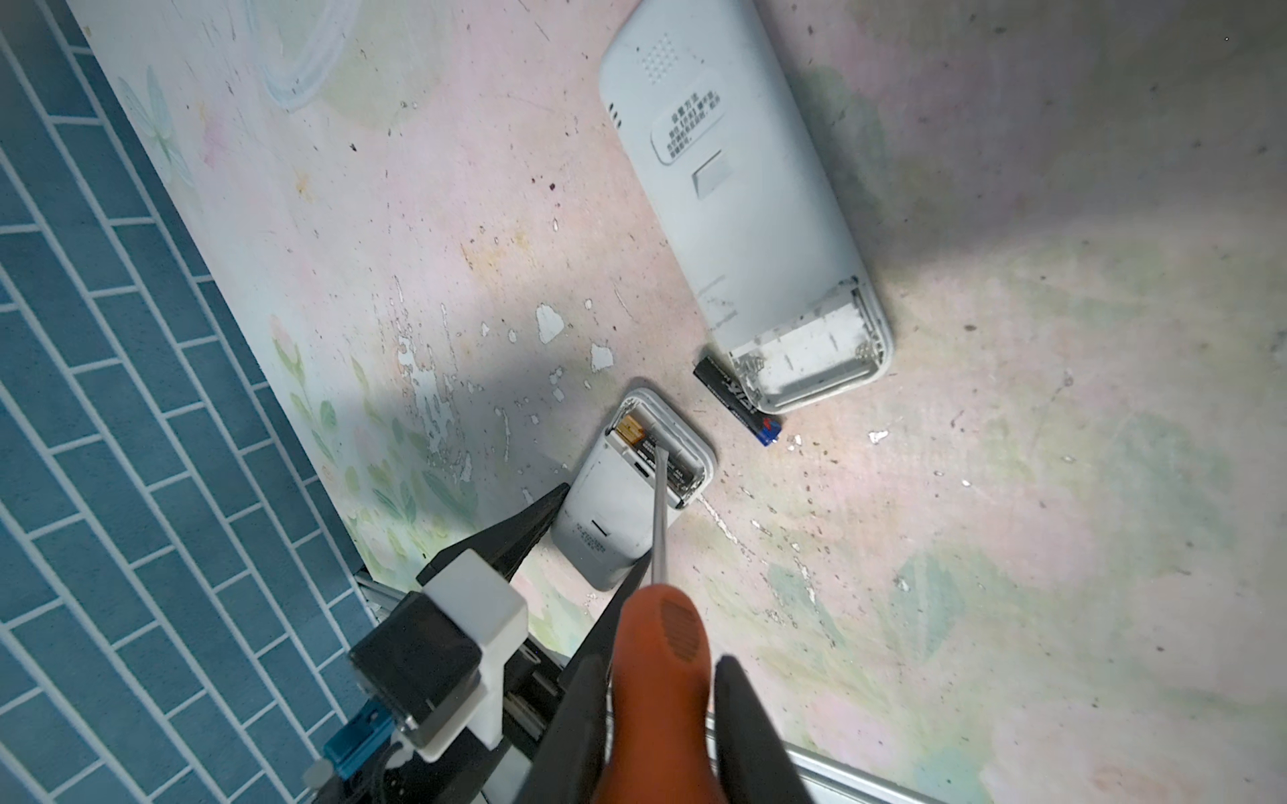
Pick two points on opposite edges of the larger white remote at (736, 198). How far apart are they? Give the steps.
Actual span ≈ 5.4 cm
Edges: (663, 230), (820, 163)
Apparent span = √((820 − 663)² + (230 − 163)²) = 171 px
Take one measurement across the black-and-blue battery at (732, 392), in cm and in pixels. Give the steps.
Actual span ≈ 4.2 cm
Edges: (700, 360), (777, 437)
Apparent span = √((777 − 700)² + (437 − 360)²) = 109 px
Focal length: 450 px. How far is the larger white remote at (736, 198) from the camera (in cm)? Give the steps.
Distance from the camera = focal length × actual span ÷ apparent span = 450 × 5.4 ÷ 171 = 14.2 cm
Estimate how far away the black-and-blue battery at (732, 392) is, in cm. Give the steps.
Distance from the camera = focal length × actual span ÷ apparent span = 450 × 4.2 ÷ 109 = 17.3 cm
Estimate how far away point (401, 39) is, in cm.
21.7
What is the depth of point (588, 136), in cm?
18.4
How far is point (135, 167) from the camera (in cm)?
48.7
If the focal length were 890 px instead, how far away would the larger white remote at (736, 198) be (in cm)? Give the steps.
Distance from the camera = focal length × actual span ÷ apparent span = 890 × 5.4 ÷ 171 = 28.1 cm
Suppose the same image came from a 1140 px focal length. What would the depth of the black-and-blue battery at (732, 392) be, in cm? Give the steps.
Distance from the camera = focal length × actual span ÷ apparent span = 1140 × 4.2 ÷ 109 = 43.9 cm
